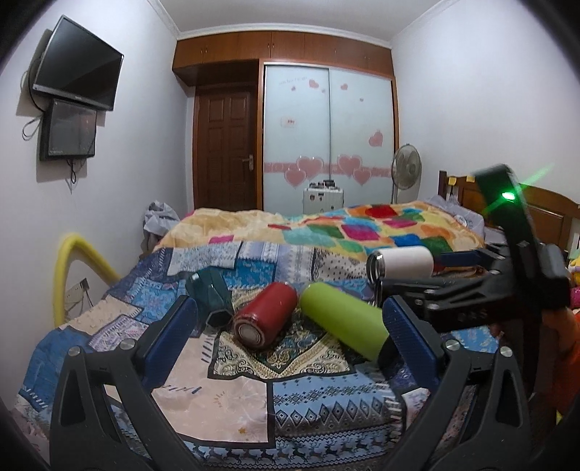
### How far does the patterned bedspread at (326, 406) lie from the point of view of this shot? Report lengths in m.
Depth: 0.17 metres.

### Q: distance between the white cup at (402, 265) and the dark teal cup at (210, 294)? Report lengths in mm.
About 351 millimetres, straight-line.

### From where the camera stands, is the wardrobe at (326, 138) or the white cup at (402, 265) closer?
I'd say the white cup.

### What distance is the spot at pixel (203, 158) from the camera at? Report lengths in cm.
Somewhere near 267 centimetres.

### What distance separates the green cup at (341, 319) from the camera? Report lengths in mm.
I'd say 268 millimetres.

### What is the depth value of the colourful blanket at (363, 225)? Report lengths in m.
The depth is 1.00 metres.

